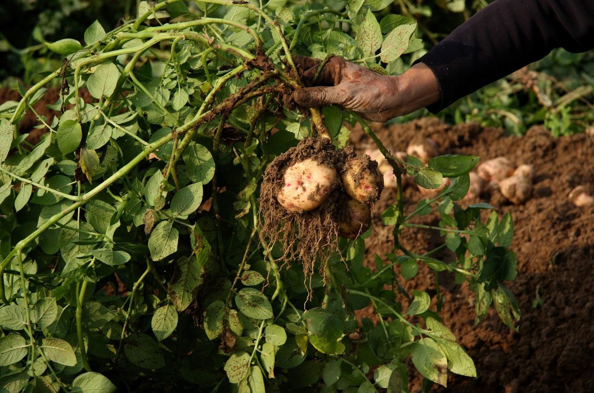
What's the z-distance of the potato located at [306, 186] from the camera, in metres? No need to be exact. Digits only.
1.02
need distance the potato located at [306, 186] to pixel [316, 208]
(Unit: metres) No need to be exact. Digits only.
0.04
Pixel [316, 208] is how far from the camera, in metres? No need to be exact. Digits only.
1.06
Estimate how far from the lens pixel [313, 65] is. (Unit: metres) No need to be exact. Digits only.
1.09
